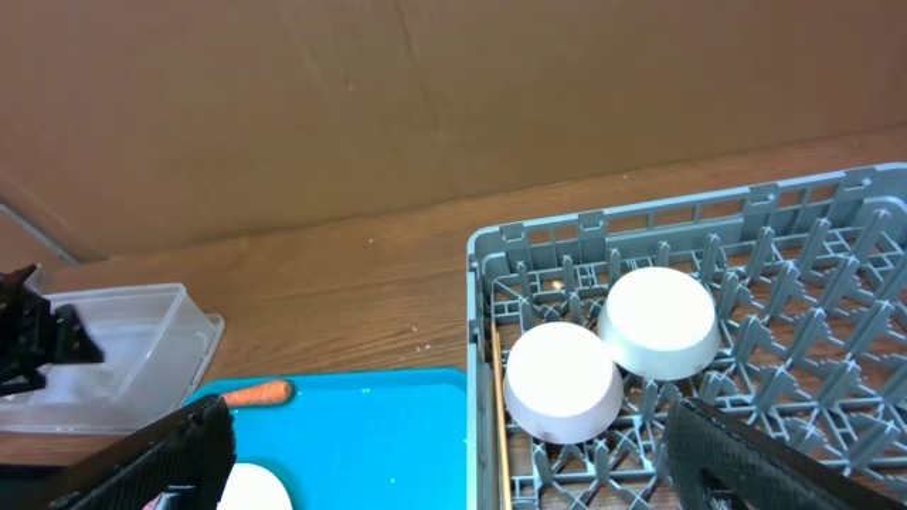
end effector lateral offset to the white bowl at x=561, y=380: Right 10.2cm.
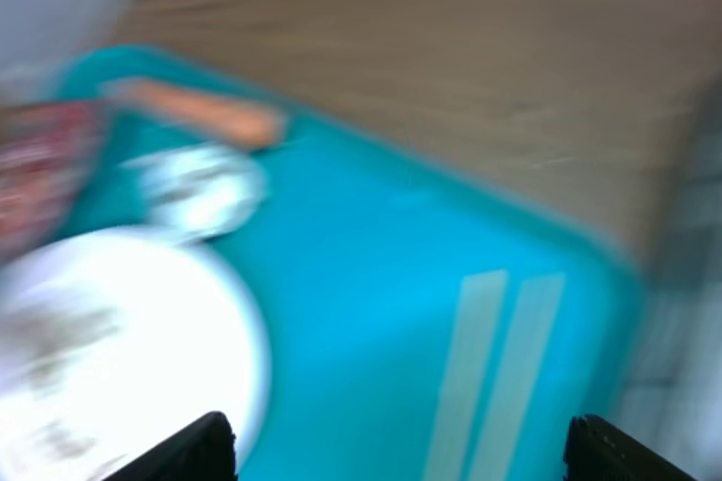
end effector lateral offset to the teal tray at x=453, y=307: Right 3.2cm.
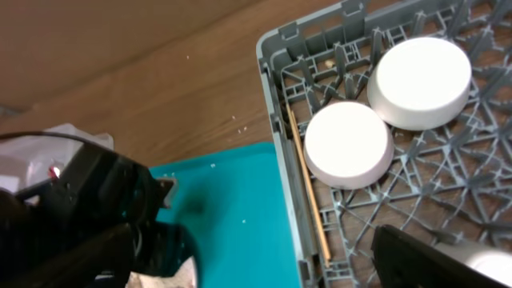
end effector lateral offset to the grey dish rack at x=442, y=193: Right 24.5cm.
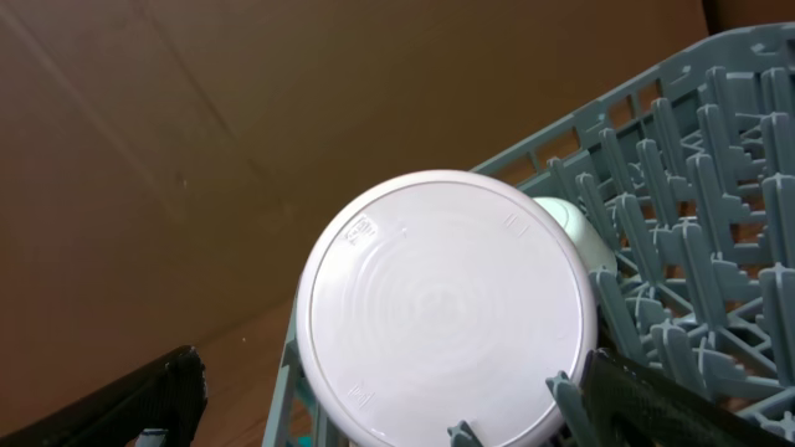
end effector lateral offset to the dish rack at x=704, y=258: Right 17.3cm.
